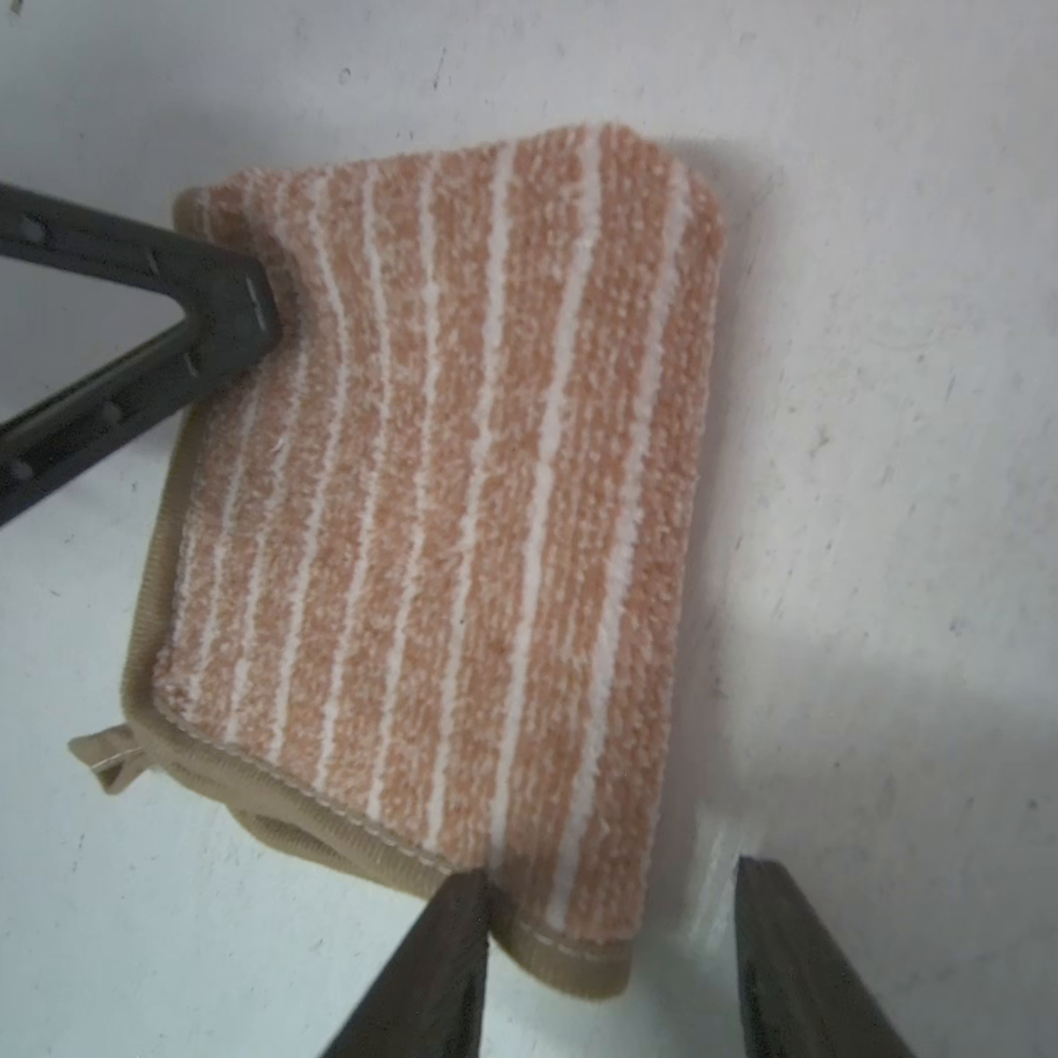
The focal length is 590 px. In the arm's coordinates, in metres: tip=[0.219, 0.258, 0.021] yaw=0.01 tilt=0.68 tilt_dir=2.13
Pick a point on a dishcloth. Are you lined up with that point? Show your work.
Dishcloth: pixel (438, 503)
Where the gripper would land, going straight down: (570, 882)
Error right in the image: about -0.023 m
Error up in the image: about 0.057 m
Image right, in the arm's axes = (cos(yaw), sin(yaw)) = (cos(0.01), sin(0.01)) = (1.000, 0.010)
Image up, in the arm's axes = (-sin(yaw), cos(yaw)) = (-0.010, 1.000)
Move = error right * image right + error up * image up = -0.023 * (1.000, 0.010) + 0.057 * (-0.010, 1.000) = (-0.024, 0.057) m
Goal = tip + move = (0.219, 0.258) + (-0.024, 0.057) = (0.195, 0.315) m
Distance to move = sqrt((-0.024)^2 + 0.057^2) = 0.062 m
Lined up (within 0.02 m)? 0.062 >= 0.02, so no
